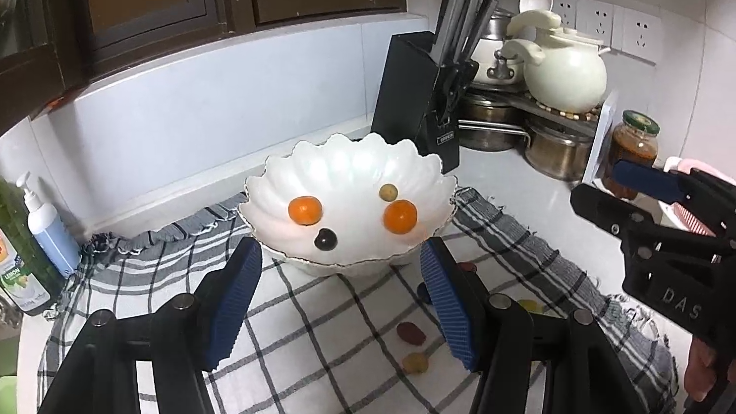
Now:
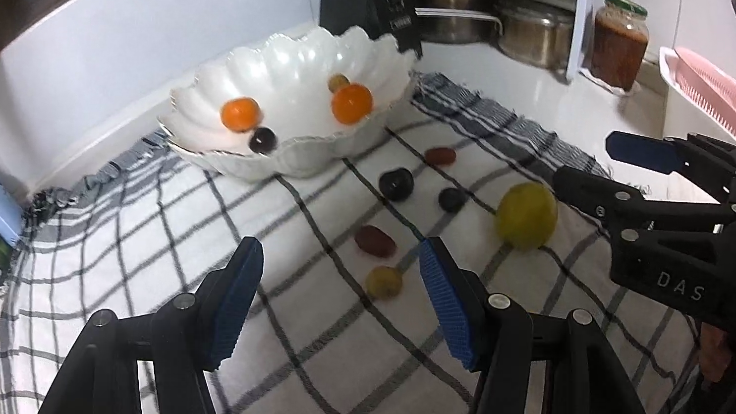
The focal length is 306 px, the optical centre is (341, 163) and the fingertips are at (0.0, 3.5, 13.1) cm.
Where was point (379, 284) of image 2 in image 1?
[412, 364]
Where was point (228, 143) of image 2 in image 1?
[293, 234]
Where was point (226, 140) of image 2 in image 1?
[291, 231]
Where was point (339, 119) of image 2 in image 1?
[388, 229]
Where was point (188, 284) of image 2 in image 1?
[261, 350]
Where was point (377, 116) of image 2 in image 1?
[422, 234]
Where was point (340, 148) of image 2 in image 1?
[392, 261]
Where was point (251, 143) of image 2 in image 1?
[316, 240]
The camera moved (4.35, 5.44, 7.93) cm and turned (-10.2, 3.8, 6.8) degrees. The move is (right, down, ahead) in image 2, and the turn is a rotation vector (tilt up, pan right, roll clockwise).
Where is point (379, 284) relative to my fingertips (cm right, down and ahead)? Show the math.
Match in image 1: (412, 364)
Lens distortion: too large to triangulate
Estimated depth ≈ 17.9 cm
Right of the camera ≈ 2.4 cm
Down from the camera ≈ 7.5 cm
Offset = (right, down, depth) - fingertips = (2.4, 7.5, 17.9) - (0.0, 3.5, 13.1) = (2.4, 4.0, 4.8) cm
Between the fingers? no
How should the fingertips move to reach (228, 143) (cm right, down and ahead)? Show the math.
Match in image 1: (293, 234)
Lens distortion: too large to triangulate
Estimated depth ≈ 32.7 cm
Right of the camera ≈ -12.6 cm
Down from the camera ≈ -2.3 cm
Offset = (right, down, depth) - fingertips = (-12.6, -2.3, 32.7) - (0.0, 3.5, 13.1) = (-12.6, -5.8, 19.6) cm
Between the fingers? no
